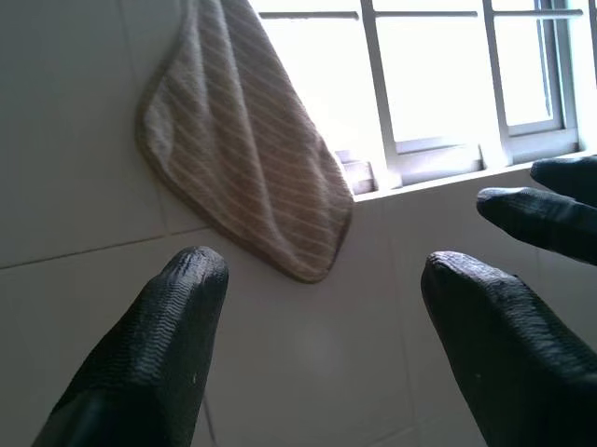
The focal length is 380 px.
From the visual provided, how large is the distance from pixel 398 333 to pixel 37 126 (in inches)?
13.29

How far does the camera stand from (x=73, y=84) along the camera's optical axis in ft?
0.850

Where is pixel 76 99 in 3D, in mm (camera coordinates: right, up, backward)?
(-155, 86, -260)

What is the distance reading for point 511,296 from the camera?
0.070 metres

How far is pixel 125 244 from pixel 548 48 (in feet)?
1.979

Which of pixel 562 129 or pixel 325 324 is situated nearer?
pixel 325 324

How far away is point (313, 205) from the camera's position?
31.2 cm

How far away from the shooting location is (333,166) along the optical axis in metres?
0.342

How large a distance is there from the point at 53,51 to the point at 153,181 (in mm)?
107

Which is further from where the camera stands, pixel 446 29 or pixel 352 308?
pixel 446 29

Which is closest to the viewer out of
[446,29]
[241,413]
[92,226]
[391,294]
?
[92,226]

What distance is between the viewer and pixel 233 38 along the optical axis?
314 mm

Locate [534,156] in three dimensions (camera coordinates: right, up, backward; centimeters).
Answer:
(32.0, 9.1, -51.0)

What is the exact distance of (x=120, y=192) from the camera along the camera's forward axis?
27.1 centimetres

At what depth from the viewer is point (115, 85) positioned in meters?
0.267

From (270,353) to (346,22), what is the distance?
0.345 meters

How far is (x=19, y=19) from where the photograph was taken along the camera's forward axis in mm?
248

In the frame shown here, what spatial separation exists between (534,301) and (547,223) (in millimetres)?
133

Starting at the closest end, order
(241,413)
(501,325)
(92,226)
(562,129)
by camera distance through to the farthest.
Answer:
(501,325) < (92,226) < (241,413) < (562,129)

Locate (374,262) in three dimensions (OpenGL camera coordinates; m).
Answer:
(0.068, -0.035, -0.345)

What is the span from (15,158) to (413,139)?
0.385 meters

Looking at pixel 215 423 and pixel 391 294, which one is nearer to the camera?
pixel 215 423

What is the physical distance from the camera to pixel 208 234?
0.290 metres
